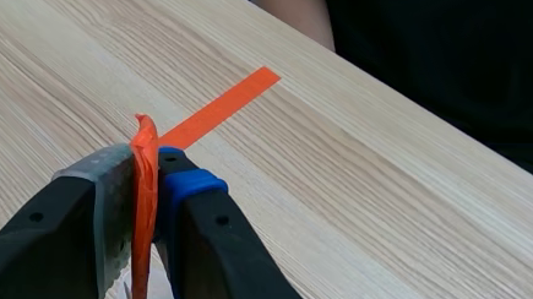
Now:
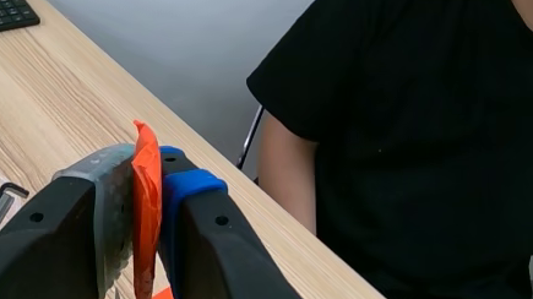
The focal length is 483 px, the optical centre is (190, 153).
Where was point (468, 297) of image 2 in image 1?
[527, 128]
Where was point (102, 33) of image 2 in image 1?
out of view
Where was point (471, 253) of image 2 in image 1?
out of view
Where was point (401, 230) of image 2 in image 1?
[446, 56]
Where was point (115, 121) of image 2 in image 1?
out of view
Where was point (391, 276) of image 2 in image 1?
[435, 114]
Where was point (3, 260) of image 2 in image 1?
on the gripper
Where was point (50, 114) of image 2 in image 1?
out of view
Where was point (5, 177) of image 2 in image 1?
out of view
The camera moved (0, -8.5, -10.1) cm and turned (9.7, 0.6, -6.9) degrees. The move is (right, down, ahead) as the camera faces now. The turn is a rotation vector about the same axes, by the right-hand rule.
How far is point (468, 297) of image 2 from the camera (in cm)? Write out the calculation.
Same point in image 1: (527, 128)
Lens distortion: too large to triangulate
Depth by eye: about 63.8 cm
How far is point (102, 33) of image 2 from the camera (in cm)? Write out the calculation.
Same point in image 1: out of view, so can't triangulate
Depth by eye: about 90.9 cm
